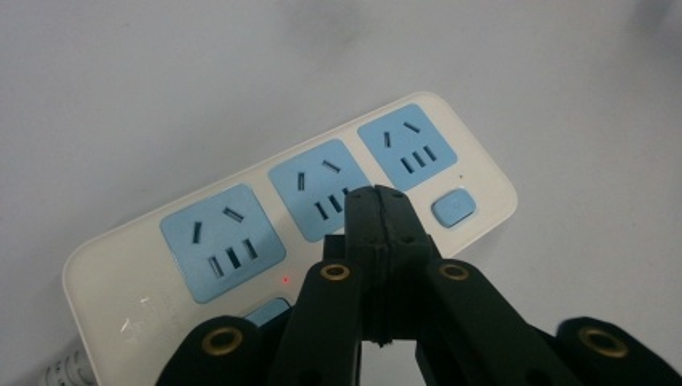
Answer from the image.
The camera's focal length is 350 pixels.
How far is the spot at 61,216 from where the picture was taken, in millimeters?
149 mm

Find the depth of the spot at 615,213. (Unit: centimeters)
19.2 cm

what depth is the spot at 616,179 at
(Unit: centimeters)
20.1 cm

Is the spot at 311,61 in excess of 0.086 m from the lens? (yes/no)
yes

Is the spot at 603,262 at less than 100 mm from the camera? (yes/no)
no

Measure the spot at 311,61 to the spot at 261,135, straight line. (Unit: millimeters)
57 mm

